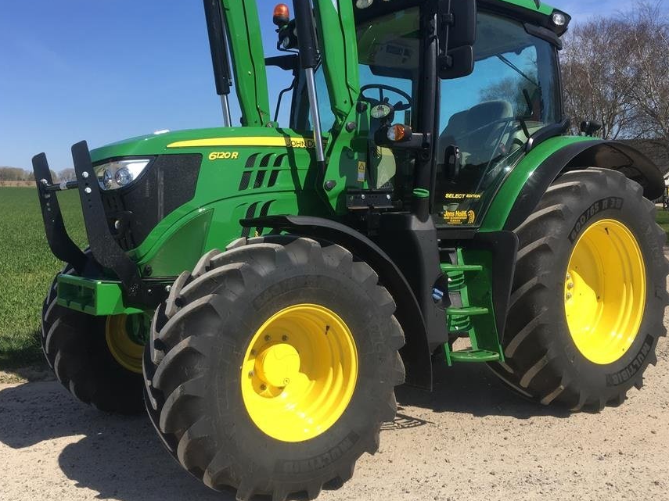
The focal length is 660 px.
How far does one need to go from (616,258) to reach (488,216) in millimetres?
1238

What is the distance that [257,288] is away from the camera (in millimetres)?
3102

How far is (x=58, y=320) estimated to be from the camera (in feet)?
14.0

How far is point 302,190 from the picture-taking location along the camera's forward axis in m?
4.05

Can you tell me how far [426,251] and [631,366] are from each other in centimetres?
193

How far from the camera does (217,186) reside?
369cm

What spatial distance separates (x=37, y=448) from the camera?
4.02 metres

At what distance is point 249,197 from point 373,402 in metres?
1.35

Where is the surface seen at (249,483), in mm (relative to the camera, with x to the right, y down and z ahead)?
(-395, 1088, 3075)

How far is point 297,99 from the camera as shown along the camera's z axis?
501cm

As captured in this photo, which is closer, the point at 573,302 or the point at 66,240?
the point at 66,240

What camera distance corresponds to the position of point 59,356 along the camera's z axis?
14.0 feet

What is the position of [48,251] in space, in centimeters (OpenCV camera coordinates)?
(-689, 2, 1567)

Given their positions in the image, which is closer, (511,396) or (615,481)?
(615,481)

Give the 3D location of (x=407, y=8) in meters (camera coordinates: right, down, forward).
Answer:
(0.46, -1.53, 4.15)

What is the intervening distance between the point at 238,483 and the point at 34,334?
4512mm

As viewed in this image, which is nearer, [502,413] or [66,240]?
[66,240]

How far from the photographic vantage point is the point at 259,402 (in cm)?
336

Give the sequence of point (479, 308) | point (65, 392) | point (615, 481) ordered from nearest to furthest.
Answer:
point (615, 481) → point (479, 308) → point (65, 392)

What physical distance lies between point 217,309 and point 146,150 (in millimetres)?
1120

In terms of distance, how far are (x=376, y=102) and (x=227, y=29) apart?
3.74 ft

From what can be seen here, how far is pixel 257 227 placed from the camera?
3.77 metres

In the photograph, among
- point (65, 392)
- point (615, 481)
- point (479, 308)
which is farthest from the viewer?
point (65, 392)
